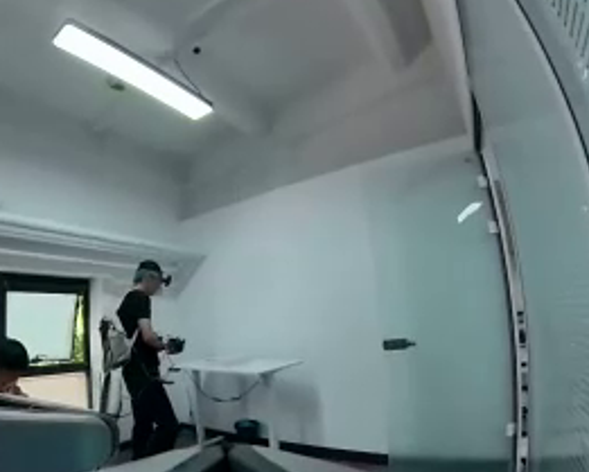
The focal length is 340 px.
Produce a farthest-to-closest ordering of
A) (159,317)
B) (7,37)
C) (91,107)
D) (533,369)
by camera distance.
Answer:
(159,317) > (91,107) > (7,37) > (533,369)

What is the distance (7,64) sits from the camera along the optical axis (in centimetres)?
186.0

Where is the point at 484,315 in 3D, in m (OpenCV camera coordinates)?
(1.216, 0.467, 2.056)

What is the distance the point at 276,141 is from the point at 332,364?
204.3 centimetres

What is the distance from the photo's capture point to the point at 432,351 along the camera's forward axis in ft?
6.988

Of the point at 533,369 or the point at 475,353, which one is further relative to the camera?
the point at 475,353

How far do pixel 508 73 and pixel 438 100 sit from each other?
1880mm

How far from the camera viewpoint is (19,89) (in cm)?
210.3

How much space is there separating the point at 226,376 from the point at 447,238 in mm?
2197

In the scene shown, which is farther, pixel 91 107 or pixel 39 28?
pixel 91 107

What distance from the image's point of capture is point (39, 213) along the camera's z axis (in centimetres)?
226.6

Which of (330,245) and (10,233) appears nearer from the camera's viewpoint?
(10,233)

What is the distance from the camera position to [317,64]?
9.219 feet

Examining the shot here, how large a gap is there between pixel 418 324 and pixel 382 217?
775 millimetres

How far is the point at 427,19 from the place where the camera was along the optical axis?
2452 millimetres

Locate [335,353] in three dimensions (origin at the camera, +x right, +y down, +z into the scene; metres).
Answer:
(0.323, 0.874, 2.493)

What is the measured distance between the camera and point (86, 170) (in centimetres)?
270.2

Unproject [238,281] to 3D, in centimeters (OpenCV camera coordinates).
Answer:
(-51.2, 40.9, 307.2)

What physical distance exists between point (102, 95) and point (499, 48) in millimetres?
2760

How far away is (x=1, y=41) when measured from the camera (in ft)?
5.524

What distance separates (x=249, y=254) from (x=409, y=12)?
91.94 inches

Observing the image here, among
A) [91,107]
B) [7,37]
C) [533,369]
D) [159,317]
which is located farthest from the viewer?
[159,317]

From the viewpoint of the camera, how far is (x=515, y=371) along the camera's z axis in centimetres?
190.3
